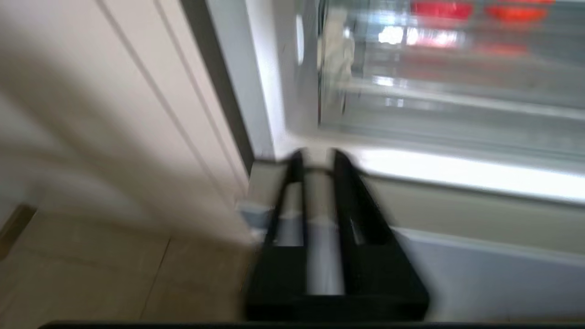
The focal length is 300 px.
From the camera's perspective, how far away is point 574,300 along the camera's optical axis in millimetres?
464

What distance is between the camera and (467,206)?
33.9 centimetres

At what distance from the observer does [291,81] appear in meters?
0.284

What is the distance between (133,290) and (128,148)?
0.807 meters

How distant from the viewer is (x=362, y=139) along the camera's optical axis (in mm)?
332

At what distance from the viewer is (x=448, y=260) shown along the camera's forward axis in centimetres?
39.4

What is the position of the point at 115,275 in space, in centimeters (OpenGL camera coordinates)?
(-64.7, -41.9, -107.8)

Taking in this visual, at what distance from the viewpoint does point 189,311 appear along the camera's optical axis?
1014mm

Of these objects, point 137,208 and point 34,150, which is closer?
point 34,150

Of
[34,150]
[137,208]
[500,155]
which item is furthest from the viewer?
[137,208]

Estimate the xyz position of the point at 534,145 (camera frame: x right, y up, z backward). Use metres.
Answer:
(0.260, 0.018, -0.312)

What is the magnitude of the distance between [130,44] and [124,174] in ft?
1.294

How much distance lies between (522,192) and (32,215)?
1.550 m

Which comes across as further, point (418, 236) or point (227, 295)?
point (227, 295)

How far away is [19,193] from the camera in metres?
0.958

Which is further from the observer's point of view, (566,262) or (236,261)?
(236,261)

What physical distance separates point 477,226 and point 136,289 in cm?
112.6

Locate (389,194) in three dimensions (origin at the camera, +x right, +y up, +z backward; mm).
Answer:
(116, -39, -351)

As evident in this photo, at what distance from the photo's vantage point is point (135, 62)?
29.9 cm

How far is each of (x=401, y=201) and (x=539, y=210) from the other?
0.508 ft

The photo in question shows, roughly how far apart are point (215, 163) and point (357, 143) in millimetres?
240

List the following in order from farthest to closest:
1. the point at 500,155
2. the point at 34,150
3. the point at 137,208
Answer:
the point at 137,208 > the point at 34,150 > the point at 500,155

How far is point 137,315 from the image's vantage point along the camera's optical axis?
3.318 feet
